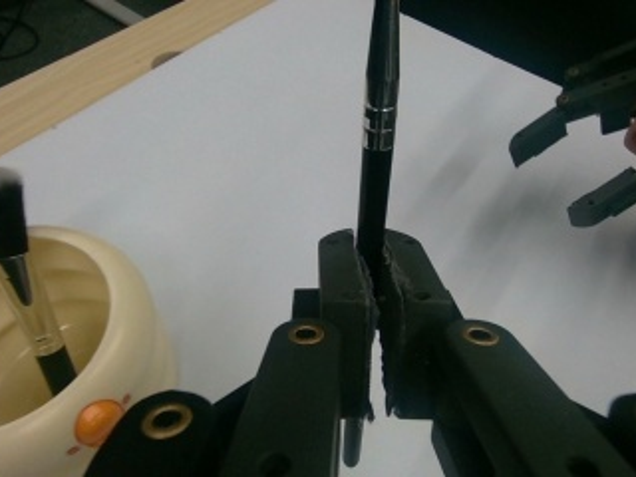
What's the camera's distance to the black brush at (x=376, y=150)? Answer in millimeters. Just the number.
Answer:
89
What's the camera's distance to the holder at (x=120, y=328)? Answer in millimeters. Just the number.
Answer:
166
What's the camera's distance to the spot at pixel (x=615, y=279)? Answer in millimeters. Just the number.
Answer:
338
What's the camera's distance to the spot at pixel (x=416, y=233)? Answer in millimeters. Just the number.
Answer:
338
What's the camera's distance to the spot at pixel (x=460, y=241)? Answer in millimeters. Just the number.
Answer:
339
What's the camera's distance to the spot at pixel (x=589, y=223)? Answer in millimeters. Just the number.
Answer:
245
